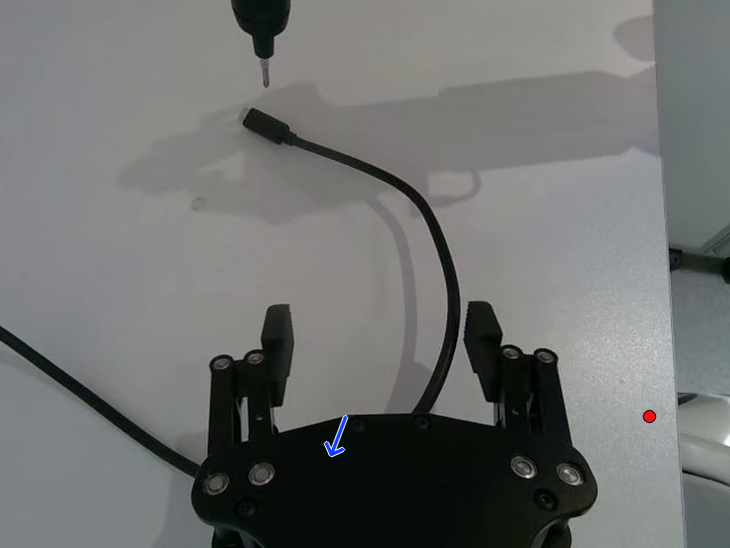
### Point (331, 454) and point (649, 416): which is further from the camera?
Of point (331, 454) and point (649, 416), the more remote from the camera is point (649, 416).

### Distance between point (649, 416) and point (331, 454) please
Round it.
distance from point (649, 416) to point (331, 454) is roughly 18 cm

